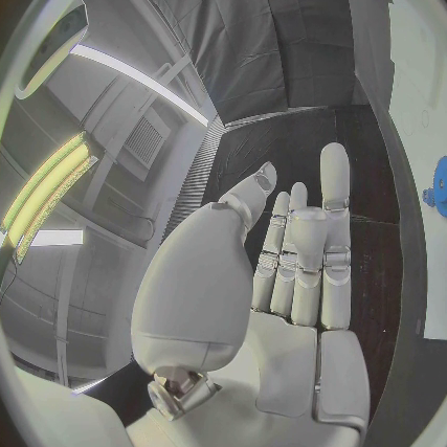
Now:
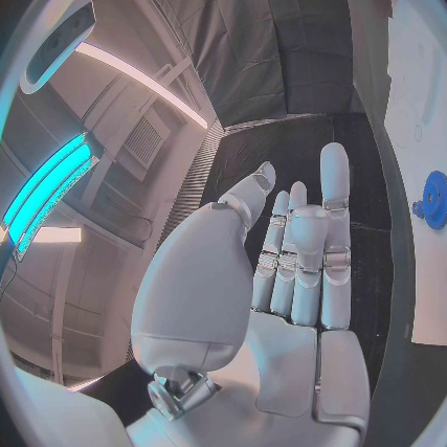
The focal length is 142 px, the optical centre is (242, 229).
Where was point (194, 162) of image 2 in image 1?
[195, 160]
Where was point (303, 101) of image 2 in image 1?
[304, 94]
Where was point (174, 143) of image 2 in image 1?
[175, 142]
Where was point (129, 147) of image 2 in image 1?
[129, 147]
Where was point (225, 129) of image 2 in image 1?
[226, 125]
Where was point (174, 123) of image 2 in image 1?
[174, 121]
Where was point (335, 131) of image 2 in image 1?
[338, 124]
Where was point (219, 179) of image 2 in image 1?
[220, 176]
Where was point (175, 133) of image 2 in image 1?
[175, 132]
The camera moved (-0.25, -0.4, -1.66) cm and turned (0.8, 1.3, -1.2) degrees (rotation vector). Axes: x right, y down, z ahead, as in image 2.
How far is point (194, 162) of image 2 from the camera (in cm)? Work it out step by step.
Same point in image 1: (195, 160)
Lens distortion: too large to triangulate
Depth: about 144.8 cm
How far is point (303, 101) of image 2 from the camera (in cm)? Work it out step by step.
Same point in image 1: (304, 94)
Lens distortion: too large to triangulate
Depth: about 93.2 cm
